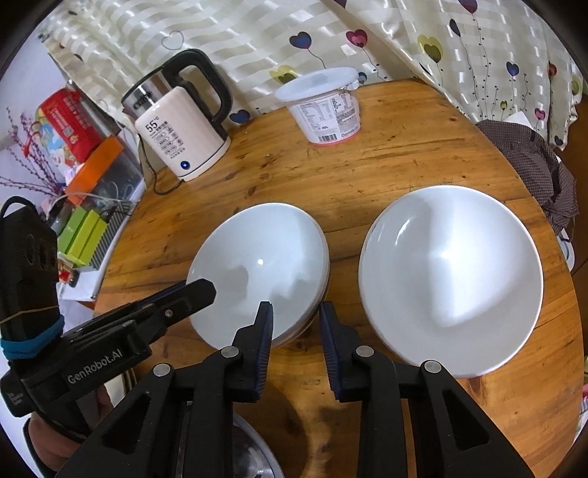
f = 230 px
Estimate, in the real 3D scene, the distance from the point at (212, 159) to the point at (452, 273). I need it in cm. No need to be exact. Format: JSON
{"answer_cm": 43}
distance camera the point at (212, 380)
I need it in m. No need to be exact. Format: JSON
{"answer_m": 0.06}
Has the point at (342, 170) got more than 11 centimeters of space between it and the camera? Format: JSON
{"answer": true}
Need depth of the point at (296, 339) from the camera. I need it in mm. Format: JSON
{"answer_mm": 170}
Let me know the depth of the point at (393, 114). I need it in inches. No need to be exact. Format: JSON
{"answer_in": 11}
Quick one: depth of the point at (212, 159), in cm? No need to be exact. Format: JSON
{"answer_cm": 40}
